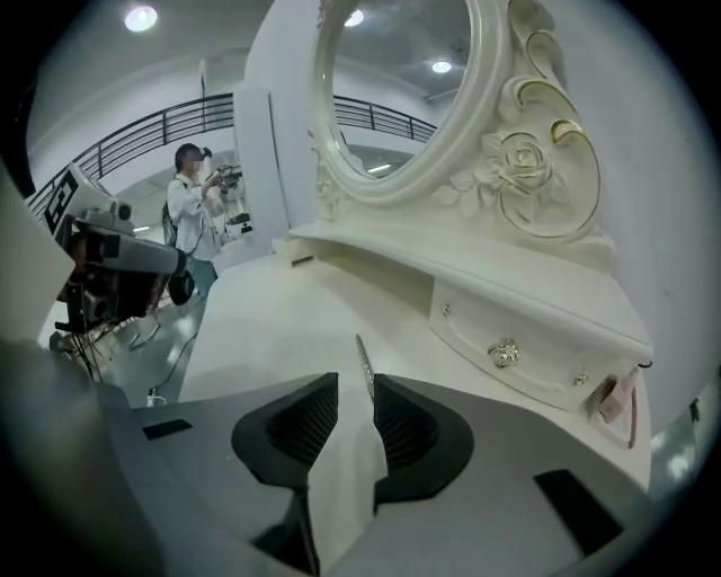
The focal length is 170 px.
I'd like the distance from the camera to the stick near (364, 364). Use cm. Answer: The stick near (364, 364) sits 16.6 cm from the camera.
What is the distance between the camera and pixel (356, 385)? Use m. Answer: The distance from the camera to pixel (356, 385) is 0.146 m.
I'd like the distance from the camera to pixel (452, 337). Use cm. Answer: Pixel (452, 337) lies at roughly 15.8 cm from the camera.
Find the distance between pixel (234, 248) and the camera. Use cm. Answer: The depth of pixel (234, 248) is 113.4 cm.
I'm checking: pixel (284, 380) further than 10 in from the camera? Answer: No
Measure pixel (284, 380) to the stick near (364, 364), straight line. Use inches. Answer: The actual distance between pixel (284, 380) and the stick near (364, 364) is close to 3.3 in.
